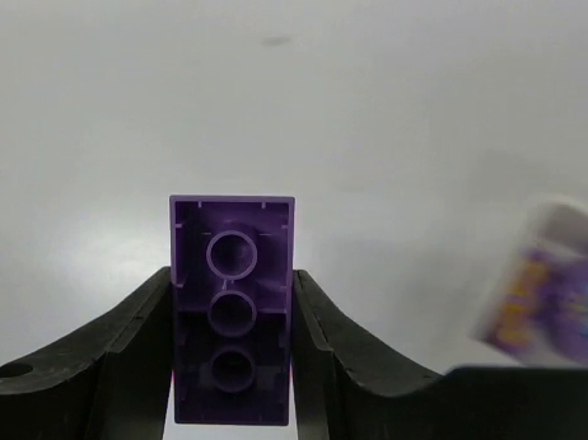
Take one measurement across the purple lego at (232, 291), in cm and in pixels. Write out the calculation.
True span ~ 6.2 cm
Edges: (232, 196), (232, 424)
Span in pixels = 424 - 196 = 228 px
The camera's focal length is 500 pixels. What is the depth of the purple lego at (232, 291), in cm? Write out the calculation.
Depth = focal length * true span / span in pixels = 500 * 6.2 / 228 = 13.6 cm
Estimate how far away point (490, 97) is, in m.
0.334
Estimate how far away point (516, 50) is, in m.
0.335
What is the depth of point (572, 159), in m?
0.320
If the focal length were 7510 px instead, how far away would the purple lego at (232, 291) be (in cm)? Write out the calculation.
Depth = focal length * true span / span in pixels = 7510 * 6.2 / 228 = 204.2 cm
